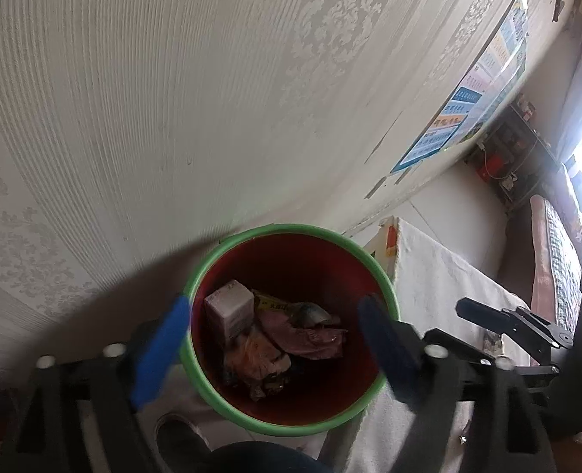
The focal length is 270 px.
**Camera distance of the spot at column 401, row 191 (meters)?**
0.991

**Q: distance between the spot at column 289, row 312 and the spot at column 241, row 235 (meters)?**
0.156

**Find the distance between the spot at column 401, row 191 and the spot at column 496, row 300. Answer in meters.**
0.630

**The spot at column 241, row 235 is it farther from camera than the spot at column 289, row 312?**
no

**Estimate the distance from the camera to the spot at column 353, row 437. Answer in meters.**
0.235

**I'd like the distance from the camera to the spot at column 478, row 118. Answer in meters.**
0.869

**Check whether the distance from the camera to the spot at column 154, row 200 is below 0.08 m.**
no

**Estimate the distance from the camera to the spot at column 496, row 300. Answer in meters.**
0.450

